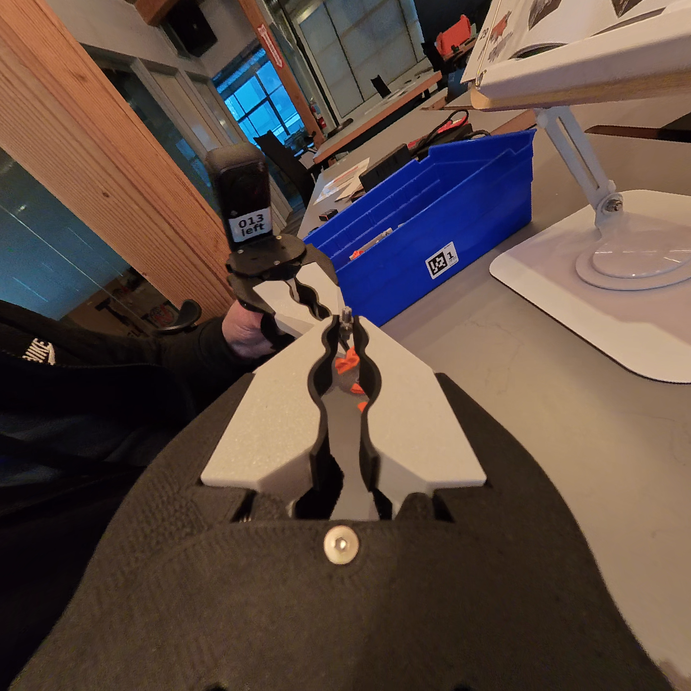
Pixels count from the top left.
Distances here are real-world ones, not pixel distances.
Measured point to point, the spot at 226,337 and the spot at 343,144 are 166 centimeters apart.
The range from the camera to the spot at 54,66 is 48 centimeters.
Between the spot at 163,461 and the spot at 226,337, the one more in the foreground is the spot at 163,461.
